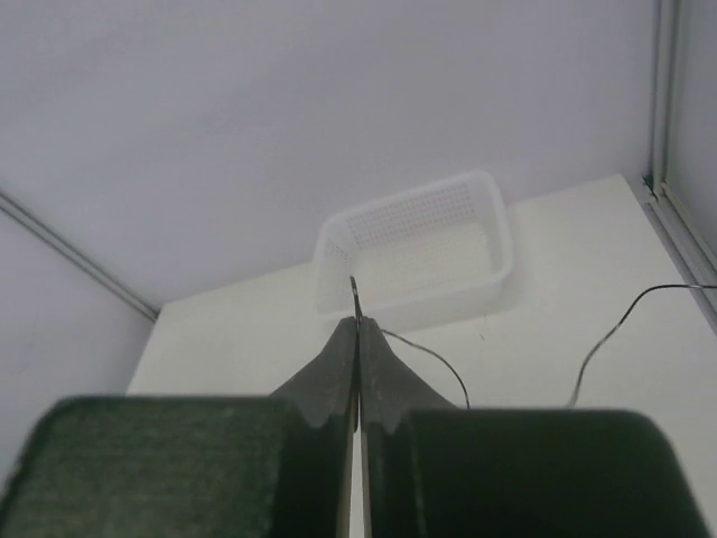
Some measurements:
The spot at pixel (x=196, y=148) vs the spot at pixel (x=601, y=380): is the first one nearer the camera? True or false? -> False
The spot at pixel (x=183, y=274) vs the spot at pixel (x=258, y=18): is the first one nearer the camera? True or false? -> False
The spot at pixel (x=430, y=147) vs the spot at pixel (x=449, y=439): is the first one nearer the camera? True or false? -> False
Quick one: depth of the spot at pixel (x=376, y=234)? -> 0.933m.
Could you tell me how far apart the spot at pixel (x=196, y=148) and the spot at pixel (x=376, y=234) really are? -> That's roughly 0.392m.
